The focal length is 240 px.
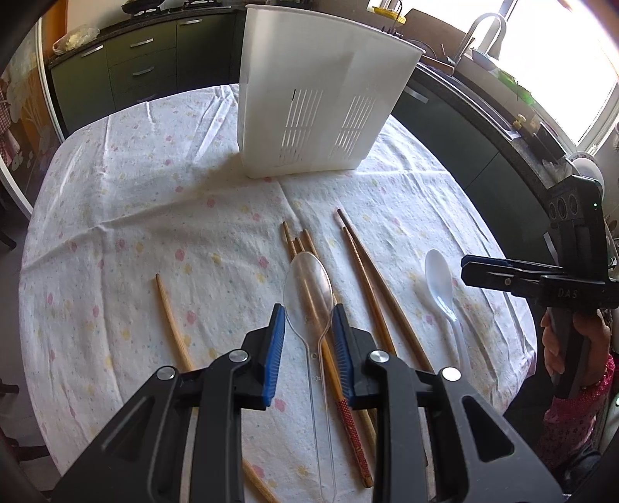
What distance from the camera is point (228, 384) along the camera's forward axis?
2.42 inches

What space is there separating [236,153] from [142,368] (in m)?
0.220

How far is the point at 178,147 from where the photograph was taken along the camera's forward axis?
220 mm

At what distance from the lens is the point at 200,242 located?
17.4 centimetres

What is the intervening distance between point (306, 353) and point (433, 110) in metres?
0.677

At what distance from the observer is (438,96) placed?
464 mm

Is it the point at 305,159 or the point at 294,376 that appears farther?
the point at 305,159

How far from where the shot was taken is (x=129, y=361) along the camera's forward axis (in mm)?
118

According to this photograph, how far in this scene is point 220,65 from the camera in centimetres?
123.5

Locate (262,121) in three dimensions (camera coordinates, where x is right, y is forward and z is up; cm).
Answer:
(-3.5, 16.2, 10.2)

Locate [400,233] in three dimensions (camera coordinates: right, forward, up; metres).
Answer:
(0.094, 0.227, 0.021)

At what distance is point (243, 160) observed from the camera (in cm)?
20.1

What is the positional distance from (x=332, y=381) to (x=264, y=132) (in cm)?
19.5

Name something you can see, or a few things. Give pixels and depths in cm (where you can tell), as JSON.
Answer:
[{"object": "white caddy", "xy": [317, 101], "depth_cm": 15.9}, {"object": "bench", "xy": [115, 201], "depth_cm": 17.0}, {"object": "clear spoon", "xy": [309, 286]}]

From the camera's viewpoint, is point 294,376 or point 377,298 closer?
point 294,376

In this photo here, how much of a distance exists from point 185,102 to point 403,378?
1.302 feet

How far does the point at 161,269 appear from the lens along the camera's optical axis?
157 mm

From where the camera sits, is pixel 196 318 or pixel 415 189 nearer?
pixel 196 318
